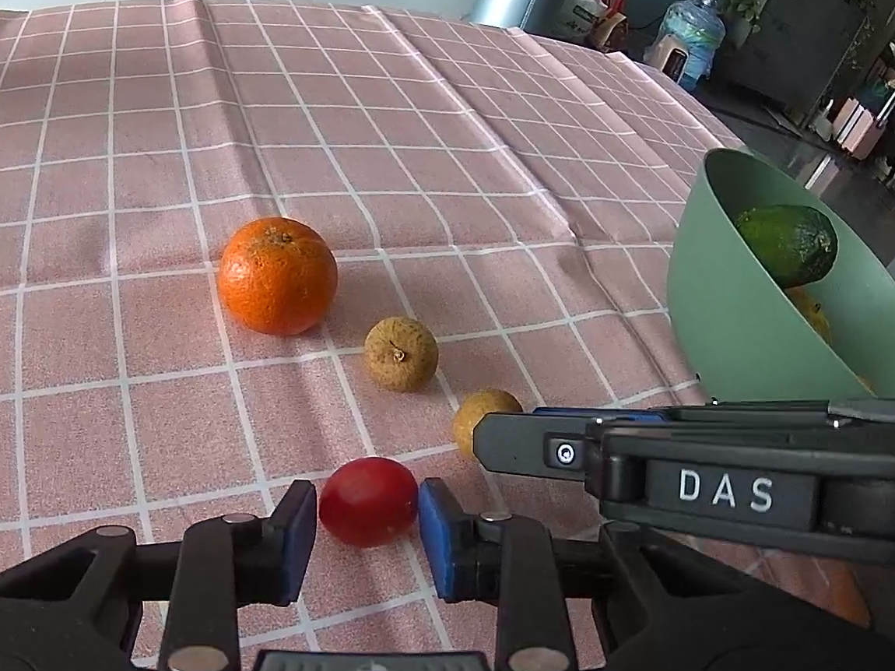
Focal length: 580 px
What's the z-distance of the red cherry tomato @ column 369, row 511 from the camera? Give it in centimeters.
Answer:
Approx. 14.8 cm.
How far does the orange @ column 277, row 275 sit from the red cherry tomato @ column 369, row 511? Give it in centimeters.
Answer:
Approx. 8.6 cm.
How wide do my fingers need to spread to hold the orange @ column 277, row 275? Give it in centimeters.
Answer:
Approx. 4.3 cm.
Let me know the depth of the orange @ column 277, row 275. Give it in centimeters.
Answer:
Approx. 19.2 cm.
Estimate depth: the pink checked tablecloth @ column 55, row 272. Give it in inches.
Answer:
Approx. 8.1 in.
